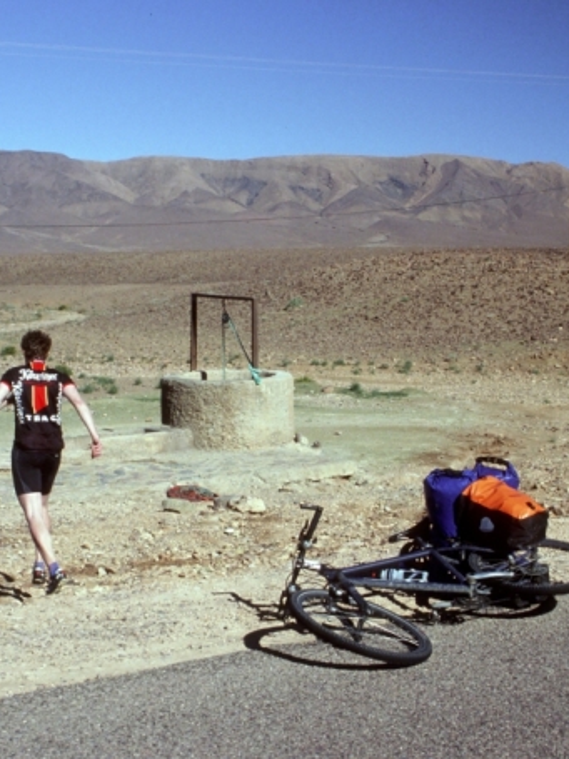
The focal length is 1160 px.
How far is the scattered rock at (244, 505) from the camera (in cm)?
959.4
